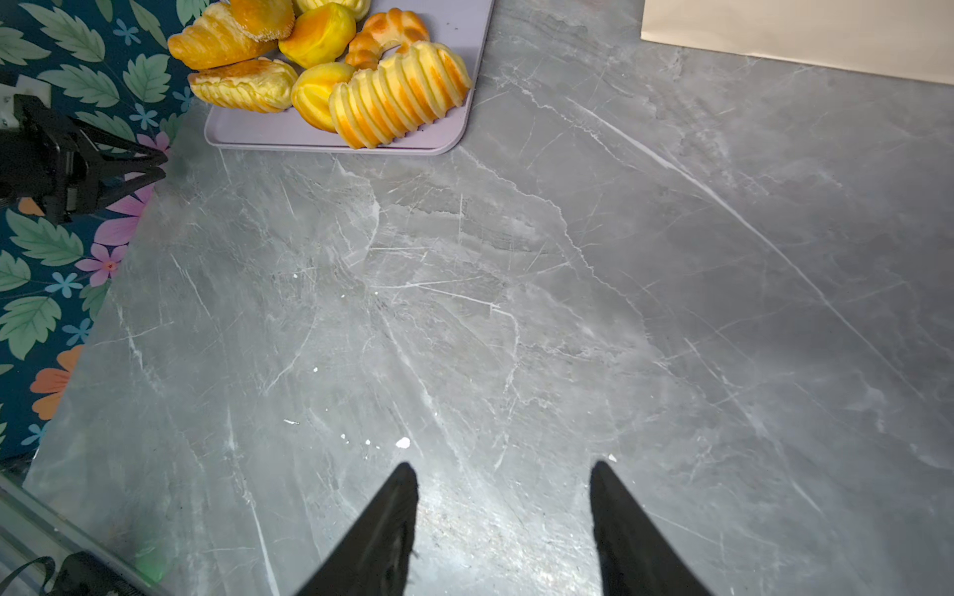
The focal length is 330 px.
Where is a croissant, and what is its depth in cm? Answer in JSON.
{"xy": [392, 98], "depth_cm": 33.6}
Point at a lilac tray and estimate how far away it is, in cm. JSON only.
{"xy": [276, 137], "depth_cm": 43.1}
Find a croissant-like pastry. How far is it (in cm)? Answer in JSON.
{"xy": [253, 83], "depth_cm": 40.1}
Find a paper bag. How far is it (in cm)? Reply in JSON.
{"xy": [892, 38], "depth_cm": 24.4}
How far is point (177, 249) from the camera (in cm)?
43.1
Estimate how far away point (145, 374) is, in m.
0.395
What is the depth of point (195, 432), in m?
0.358
